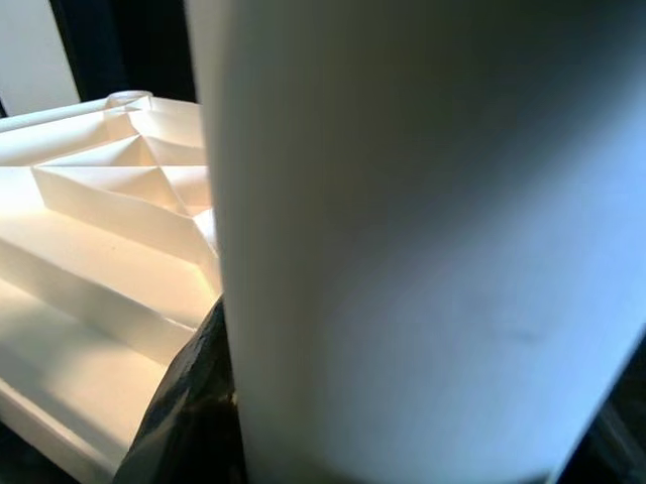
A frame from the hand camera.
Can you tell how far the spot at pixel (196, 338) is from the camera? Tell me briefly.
Looks like 2.8 inches.
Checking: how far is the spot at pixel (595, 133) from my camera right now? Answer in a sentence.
That's 1.8 inches.
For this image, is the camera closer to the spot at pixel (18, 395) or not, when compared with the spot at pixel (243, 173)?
No.
